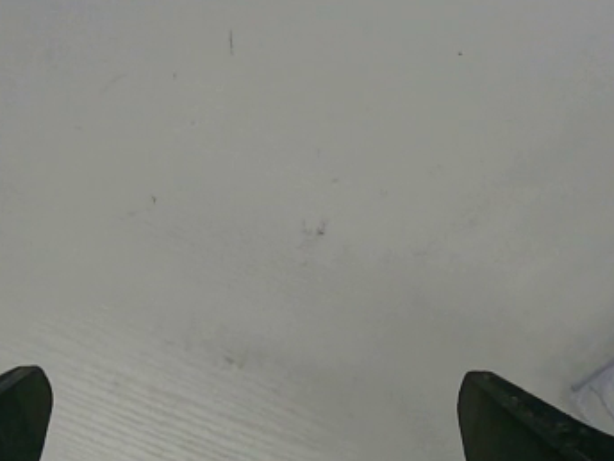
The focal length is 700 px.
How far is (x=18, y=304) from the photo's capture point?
0.354 meters

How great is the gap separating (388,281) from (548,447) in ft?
0.969

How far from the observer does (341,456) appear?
35.2 centimetres

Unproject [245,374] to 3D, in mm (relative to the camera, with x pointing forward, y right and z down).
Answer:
(360, -32, 76)

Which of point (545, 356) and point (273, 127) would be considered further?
point (273, 127)

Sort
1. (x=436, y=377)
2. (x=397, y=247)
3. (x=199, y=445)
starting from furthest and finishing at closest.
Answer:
(x=397, y=247) > (x=436, y=377) > (x=199, y=445)

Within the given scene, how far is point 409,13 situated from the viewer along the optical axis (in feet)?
1.549

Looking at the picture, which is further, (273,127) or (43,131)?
(273,127)

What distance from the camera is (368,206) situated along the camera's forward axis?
0.412 meters

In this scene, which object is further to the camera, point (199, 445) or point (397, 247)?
point (397, 247)

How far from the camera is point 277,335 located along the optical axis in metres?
0.372

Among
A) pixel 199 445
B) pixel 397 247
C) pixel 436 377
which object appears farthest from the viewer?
pixel 397 247

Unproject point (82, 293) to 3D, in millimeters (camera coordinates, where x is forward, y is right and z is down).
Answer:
(362, -118, 34)

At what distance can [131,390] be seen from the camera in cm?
34.7

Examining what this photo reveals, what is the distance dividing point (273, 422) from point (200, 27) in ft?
0.801

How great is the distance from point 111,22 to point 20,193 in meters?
0.124

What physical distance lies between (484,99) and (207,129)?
17.7 centimetres

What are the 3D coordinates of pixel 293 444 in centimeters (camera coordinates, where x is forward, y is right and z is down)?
(35.0, -0.7, 11.0)

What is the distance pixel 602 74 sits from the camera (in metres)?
0.480

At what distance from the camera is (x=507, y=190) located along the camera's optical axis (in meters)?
0.433

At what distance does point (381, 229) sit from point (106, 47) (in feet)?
0.643

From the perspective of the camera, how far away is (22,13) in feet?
1.389

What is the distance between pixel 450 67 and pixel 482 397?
1.176ft
